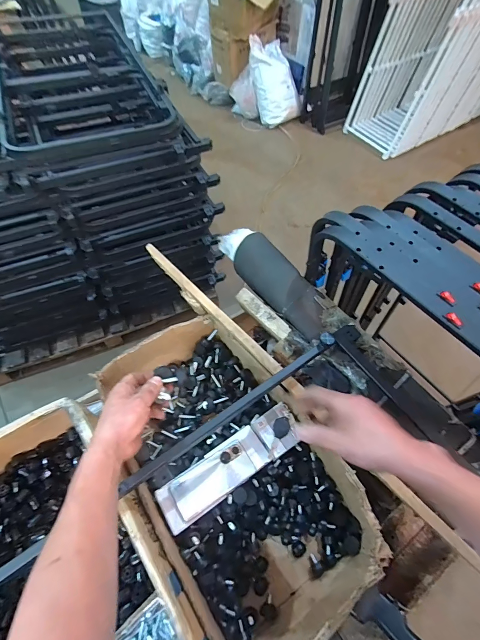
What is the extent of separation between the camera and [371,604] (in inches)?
23.60

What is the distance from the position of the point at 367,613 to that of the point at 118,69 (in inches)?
67.90

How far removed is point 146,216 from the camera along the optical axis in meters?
1.143

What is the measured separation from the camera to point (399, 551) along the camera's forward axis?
677 mm

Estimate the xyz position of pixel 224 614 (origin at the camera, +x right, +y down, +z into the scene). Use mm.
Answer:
(-27, 510, 558)

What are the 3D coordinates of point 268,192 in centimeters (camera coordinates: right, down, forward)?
(20.2, -91.1, 230.5)

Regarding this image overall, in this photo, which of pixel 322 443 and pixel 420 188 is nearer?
pixel 322 443

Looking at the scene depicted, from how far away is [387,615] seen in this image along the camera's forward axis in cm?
58.3

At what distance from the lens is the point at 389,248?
1.855ft

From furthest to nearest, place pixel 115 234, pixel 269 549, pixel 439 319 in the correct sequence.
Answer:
pixel 115 234 > pixel 269 549 > pixel 439 319

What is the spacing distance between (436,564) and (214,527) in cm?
46.4

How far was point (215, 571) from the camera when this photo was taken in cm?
58.2

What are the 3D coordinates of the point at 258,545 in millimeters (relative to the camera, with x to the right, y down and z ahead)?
(36, 436, 625)

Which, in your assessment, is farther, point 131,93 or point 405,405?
point 131,93

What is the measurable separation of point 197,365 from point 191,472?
0.245 meters

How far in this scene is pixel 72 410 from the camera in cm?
58.7

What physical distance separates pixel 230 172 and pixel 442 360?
5.788 feet

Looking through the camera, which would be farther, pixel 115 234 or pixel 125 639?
pixel 115 234

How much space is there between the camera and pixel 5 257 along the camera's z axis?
3.466 ft

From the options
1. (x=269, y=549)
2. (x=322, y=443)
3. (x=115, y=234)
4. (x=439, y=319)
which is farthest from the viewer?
(x=115, y=234)

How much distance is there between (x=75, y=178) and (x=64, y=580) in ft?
3.301

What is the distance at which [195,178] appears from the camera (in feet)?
3.710

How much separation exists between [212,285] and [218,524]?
1056mm
